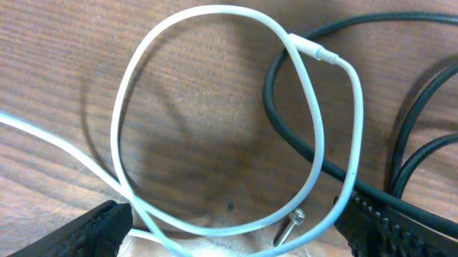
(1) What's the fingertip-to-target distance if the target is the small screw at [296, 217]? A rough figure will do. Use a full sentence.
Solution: The straight-line distance between the gripper tips and the small screw at [296, 217] is 4 cm.
